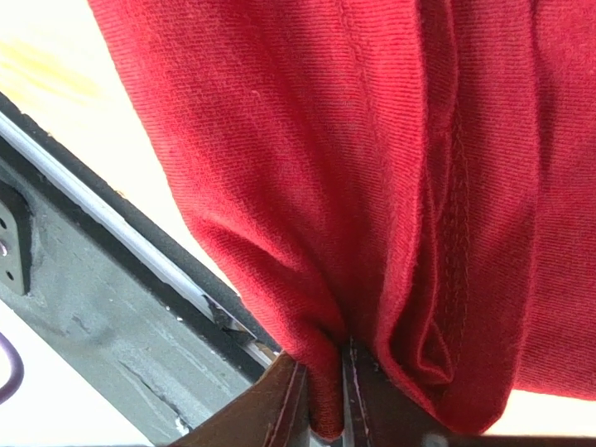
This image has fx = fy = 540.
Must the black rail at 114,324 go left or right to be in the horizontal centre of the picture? right
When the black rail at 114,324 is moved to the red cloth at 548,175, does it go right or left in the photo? right
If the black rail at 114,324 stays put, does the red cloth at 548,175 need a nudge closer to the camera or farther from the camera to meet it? farther
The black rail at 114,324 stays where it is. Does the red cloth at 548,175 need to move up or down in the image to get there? down
